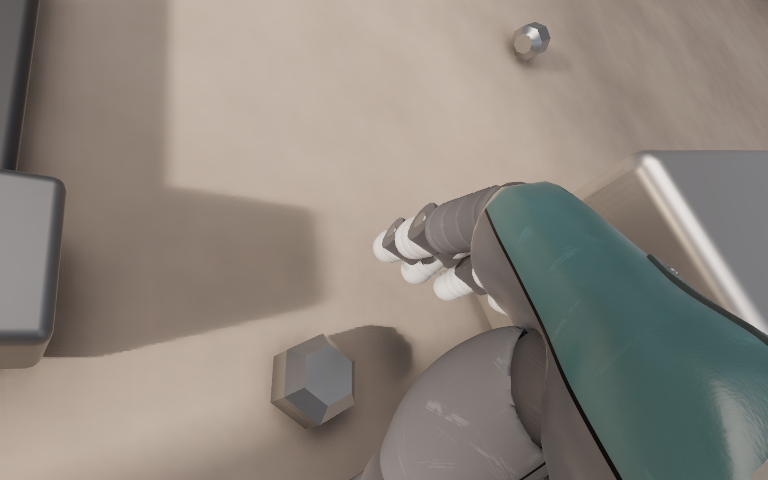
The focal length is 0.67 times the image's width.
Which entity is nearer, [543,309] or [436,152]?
[543,309]

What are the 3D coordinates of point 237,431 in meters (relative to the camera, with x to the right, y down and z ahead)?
(-0.054, 0.070, 0.191)

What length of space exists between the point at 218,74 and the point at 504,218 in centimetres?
18.1

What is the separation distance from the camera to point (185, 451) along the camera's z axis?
178 millimetres

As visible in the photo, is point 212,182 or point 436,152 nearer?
point 212,182

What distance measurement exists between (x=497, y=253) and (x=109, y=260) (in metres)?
0.14

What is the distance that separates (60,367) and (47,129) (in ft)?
0.29

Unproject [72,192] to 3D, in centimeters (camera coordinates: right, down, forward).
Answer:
(-11.4, -1.7, 19.0)

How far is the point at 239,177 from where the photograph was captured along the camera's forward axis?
0.23 metres

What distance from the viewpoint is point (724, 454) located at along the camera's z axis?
0.209ft

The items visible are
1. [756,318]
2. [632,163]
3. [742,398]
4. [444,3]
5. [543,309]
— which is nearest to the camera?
[742,398]

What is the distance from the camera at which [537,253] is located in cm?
10.9

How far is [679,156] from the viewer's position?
0.759ft

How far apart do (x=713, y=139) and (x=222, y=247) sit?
28.41 inches

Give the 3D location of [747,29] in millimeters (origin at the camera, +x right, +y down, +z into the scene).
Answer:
(862, -499, 1233)

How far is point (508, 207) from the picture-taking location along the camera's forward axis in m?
0.13

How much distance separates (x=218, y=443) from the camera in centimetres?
18.6

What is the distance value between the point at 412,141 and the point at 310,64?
7.5 cm

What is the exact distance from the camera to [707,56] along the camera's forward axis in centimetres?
87.7

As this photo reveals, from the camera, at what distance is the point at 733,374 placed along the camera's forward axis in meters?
0.07

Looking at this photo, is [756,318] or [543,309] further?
[756,318]

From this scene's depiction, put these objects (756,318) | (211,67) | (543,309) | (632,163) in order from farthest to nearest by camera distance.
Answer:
(211,67) → (632,163) → (756,318) → (543,309)
